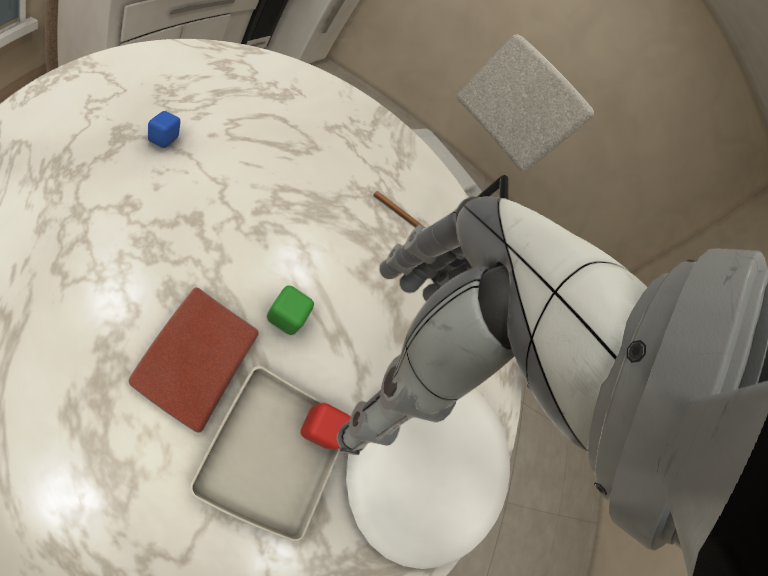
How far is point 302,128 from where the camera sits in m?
0.52

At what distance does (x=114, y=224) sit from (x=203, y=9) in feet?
5.37

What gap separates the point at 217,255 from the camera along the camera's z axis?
34.2 cm

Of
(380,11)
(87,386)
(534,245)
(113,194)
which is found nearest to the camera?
(534,245)

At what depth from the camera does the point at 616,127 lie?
74.60 inches

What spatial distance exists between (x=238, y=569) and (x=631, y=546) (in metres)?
2.68

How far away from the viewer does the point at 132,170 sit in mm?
313

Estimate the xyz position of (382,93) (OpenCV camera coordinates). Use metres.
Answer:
(-0.013, -1.695, 2.430)

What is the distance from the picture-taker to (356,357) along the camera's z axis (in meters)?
0.39

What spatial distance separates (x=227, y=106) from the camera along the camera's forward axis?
0.45 metres

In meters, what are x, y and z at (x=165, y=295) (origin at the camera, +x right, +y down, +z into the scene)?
(-0.236, 0.008, 0.289)

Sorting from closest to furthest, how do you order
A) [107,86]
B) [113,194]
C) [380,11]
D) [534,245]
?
1. [534,245]
2. [113,194]
3. [107,86]
4. [380,11]

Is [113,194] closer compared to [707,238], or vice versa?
[113,194]

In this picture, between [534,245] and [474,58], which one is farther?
[474,58]

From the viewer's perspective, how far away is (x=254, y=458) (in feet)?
0.88

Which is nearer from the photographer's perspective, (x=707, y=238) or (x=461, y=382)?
(x=461, y=382)

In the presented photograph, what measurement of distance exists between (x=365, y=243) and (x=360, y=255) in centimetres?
2.6

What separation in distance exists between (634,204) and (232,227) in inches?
128.26

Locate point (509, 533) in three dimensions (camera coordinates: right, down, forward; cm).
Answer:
(65.2, 127.6, 122.5)

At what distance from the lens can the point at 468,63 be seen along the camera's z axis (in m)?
2.01

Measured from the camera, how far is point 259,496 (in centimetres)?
25.2

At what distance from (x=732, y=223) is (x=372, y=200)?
3.62 meters

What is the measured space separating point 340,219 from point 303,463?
0.34 meters
